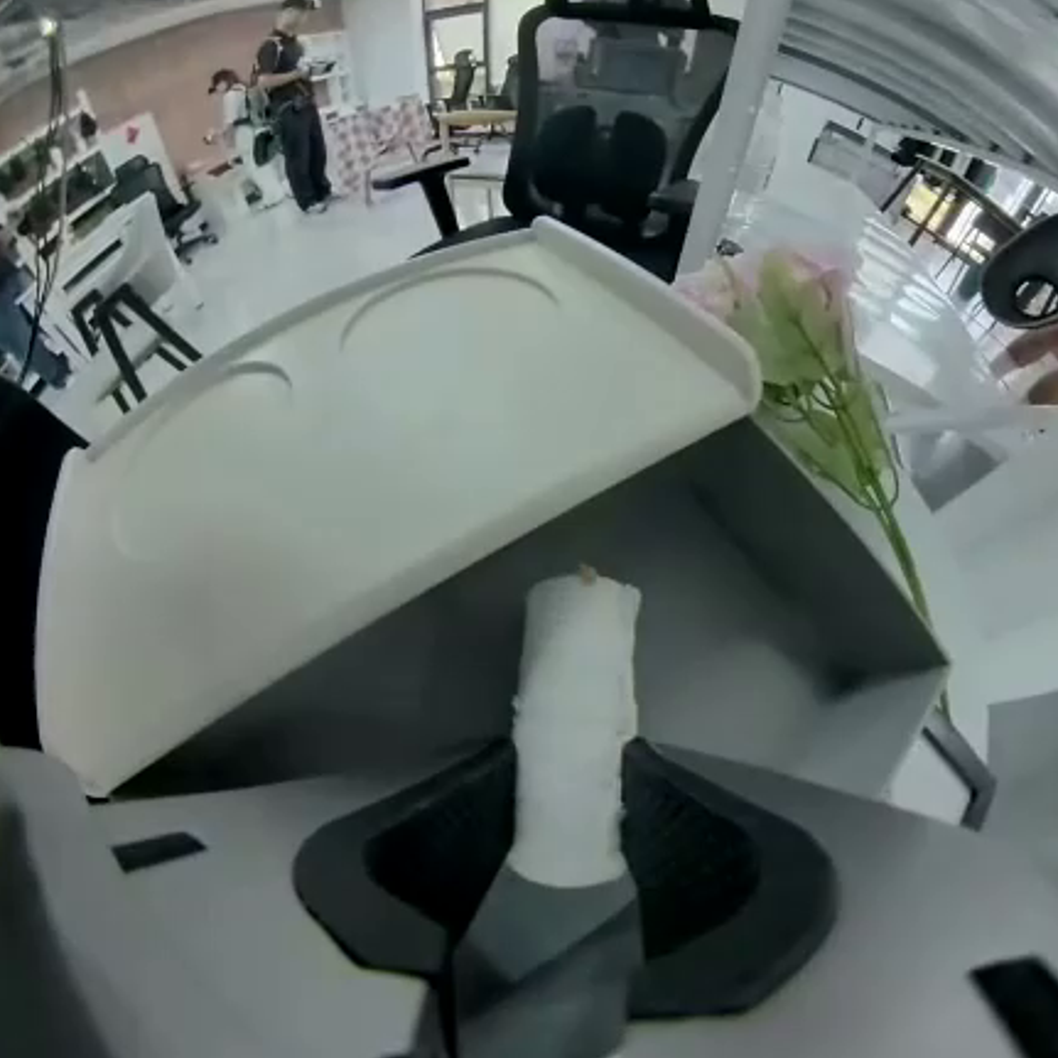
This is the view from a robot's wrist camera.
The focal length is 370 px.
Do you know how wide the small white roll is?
Maybe 3.5 cm.
